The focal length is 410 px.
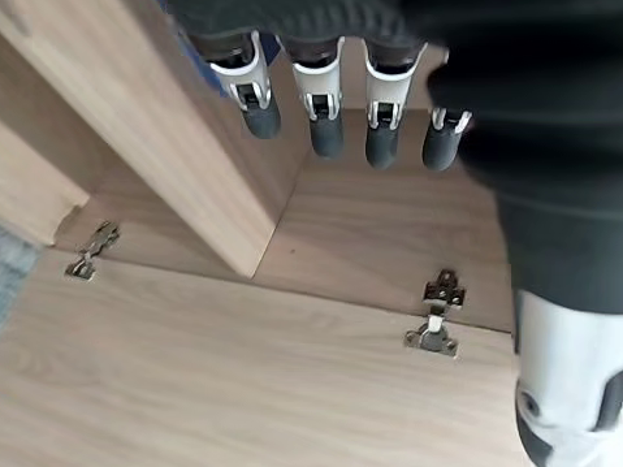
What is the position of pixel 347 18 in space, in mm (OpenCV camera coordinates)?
(7, -37, 73)

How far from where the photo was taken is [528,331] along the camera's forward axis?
0.076 metres

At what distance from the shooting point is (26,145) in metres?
0.668

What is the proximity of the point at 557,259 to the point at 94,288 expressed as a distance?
0.658 meters

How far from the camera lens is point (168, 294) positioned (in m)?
0.576

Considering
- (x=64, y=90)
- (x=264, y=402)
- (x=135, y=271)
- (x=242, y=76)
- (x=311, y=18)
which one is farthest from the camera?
(x=135, y=271)

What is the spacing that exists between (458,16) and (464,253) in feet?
1.475

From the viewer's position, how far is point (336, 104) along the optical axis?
0.167 meters

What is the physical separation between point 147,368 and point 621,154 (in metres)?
0.584

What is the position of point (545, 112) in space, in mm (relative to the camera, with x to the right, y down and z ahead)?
(31, -16, 53)

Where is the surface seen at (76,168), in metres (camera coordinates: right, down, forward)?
(-0.382, -0.105, 0.727)

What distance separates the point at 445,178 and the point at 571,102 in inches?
19.57

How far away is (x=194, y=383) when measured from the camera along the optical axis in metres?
0.516

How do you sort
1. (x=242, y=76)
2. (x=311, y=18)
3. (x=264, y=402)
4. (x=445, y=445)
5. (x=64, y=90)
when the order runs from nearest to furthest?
(x=311, y=18) < (x=242, y=76) < (x=64, y=90) < (x=445, y=445) < (x=264, y=402)

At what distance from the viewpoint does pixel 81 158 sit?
2.426 ft

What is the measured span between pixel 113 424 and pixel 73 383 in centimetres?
8.9

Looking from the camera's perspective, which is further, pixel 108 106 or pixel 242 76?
pixel 108 106

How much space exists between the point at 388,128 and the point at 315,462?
1.314 ft

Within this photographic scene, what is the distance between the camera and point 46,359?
596mm

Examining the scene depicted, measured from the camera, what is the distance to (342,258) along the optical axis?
20.46 inches

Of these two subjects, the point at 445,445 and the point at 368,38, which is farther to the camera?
the point at 445,445

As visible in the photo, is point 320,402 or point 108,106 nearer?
point 108,106

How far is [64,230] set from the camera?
0.670 m
